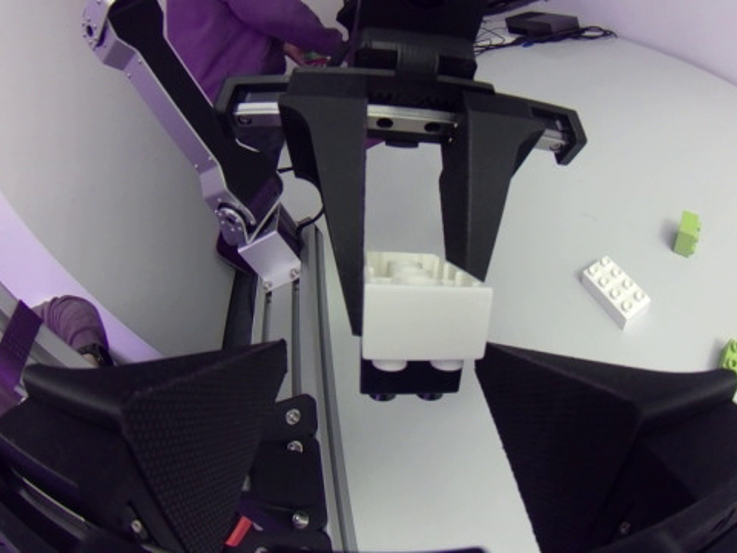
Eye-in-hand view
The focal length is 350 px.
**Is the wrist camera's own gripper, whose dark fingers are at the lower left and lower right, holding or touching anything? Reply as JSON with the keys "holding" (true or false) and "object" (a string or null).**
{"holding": false, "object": null}

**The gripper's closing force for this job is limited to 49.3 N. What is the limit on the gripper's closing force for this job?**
The gripper's closing force is limited to 49.3 N.

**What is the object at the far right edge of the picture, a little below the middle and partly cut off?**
A green toy brick

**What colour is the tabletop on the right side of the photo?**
The tabletop is a pale white or light grey.

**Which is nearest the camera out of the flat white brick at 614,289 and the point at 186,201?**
the flat white brick at 614,289

